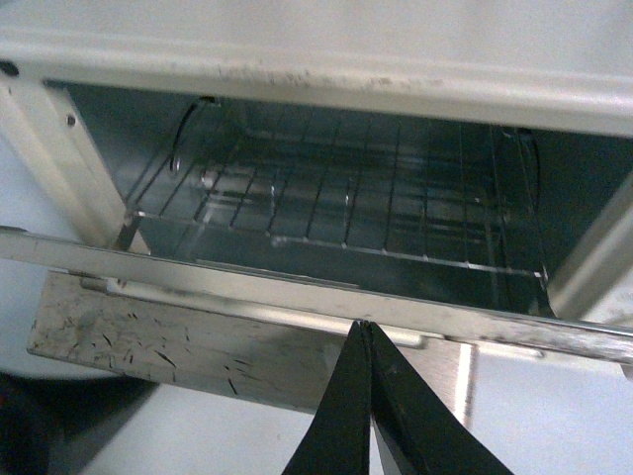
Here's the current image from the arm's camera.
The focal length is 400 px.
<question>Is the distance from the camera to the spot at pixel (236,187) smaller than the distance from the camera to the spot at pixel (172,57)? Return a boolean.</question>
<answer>False</answer>
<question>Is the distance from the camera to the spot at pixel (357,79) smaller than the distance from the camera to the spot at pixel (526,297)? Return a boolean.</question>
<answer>True</answer>
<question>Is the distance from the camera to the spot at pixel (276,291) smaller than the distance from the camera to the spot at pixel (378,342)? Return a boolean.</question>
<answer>False</answer>
